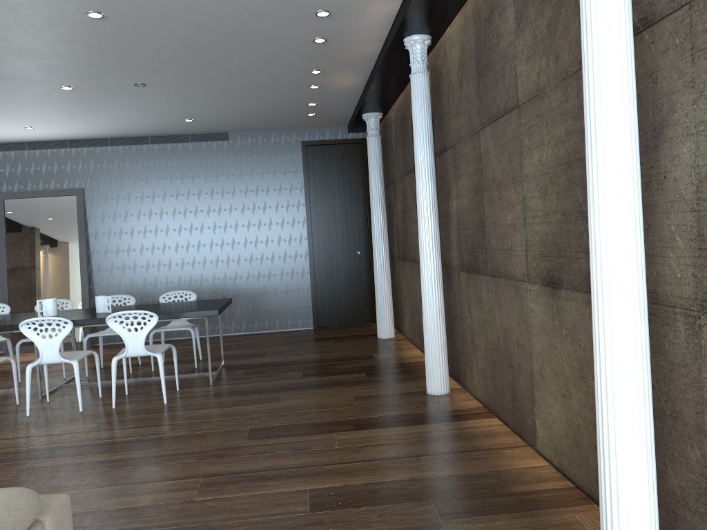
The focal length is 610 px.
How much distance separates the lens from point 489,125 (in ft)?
13.1

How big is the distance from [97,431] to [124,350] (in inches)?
40.6

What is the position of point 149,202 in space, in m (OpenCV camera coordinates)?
(-2.98, -0.91, 8.94)

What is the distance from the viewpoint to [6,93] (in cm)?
616

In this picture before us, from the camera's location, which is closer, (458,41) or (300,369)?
(458,41)

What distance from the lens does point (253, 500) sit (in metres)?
3.16

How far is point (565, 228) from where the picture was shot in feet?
9.79

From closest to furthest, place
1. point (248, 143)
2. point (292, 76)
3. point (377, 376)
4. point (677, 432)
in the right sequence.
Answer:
point (677, 432)
point (377, 376)
point (292, 76)
point (248, 143)

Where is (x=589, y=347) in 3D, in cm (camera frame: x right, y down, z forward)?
(109, 38, 282)

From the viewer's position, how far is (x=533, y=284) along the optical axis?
345 centimetres

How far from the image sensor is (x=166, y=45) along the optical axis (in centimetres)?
504

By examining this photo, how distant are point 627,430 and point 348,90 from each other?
5.60 meters

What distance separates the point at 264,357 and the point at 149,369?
128cm

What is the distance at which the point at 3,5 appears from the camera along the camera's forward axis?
13.3 feet

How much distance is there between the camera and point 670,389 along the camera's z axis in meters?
2.22

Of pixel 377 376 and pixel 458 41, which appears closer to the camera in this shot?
pixel 458 41

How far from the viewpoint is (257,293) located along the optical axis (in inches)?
360

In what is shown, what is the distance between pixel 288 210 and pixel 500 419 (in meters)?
5.64

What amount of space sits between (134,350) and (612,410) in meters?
4.20

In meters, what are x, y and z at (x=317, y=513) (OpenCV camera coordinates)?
(-0.18, 1.20, 2.97)

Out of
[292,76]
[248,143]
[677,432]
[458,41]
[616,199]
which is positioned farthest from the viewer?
[248,143]

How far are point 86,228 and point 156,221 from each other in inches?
39.1

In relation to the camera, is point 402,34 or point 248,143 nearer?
point 402,34
